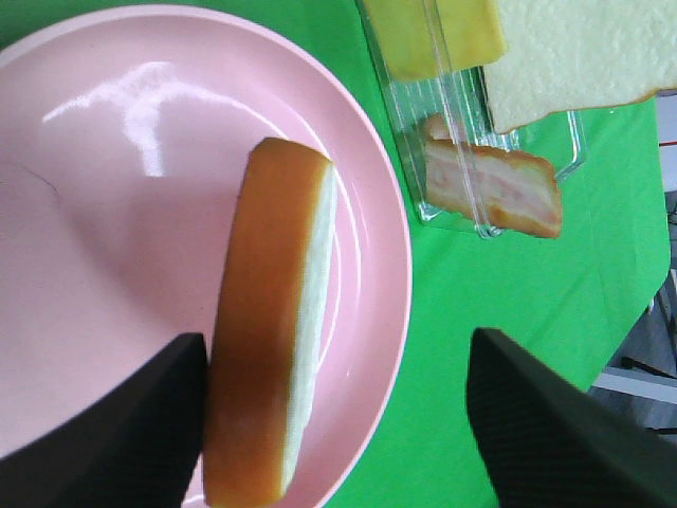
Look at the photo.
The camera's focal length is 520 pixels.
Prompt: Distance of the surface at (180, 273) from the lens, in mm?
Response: That's 210 millimetres.

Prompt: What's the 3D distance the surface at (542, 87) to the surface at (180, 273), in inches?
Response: 10.0 inches or so.

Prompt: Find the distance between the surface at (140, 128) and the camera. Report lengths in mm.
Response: It's about 196 millimetres away.

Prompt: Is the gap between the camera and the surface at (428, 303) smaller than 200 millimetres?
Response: Nope

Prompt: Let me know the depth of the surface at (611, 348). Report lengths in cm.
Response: Looks like 52.0 centimetres.

